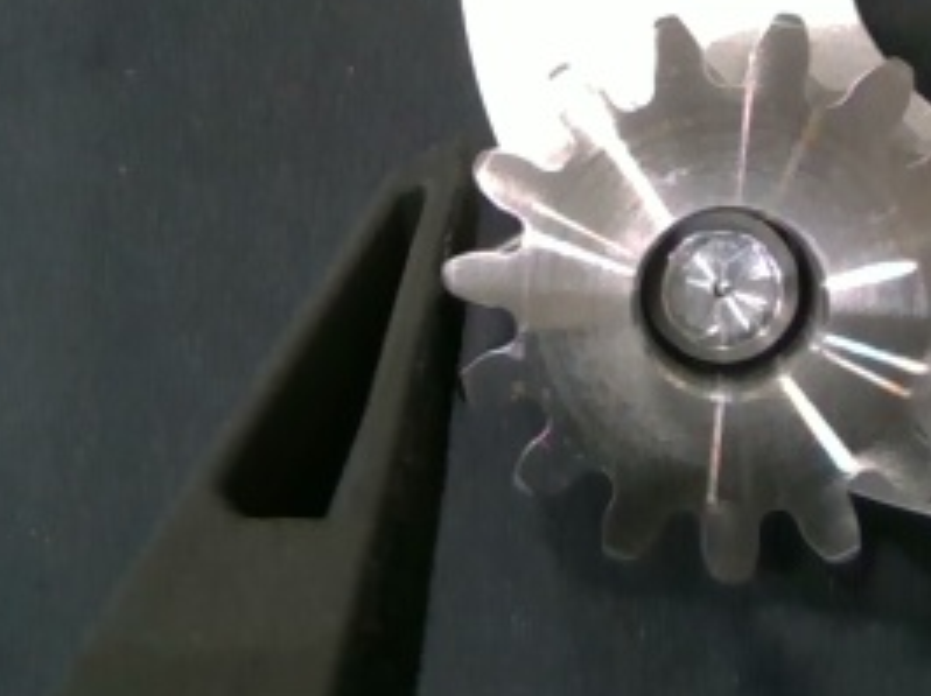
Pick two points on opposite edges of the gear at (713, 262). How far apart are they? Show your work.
Physical span ≈ 4.0 cm
Opposite edges: (608, 98), (862, 492)
Apparent span = √((862 - 608)² + (492 - 98)²) = 469 px
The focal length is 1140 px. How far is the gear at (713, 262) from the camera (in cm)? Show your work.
Distance = focal length · physical span / apparent span = 1140 · 4.0 / 469 = 9.7 cm
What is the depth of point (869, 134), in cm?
9.9
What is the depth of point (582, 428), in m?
0.10
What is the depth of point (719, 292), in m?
0.10
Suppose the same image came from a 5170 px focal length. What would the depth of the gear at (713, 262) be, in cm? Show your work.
Distance = focal length · physical span / apparent span = 5170 · 4.0 / 469 = 44.1 cm
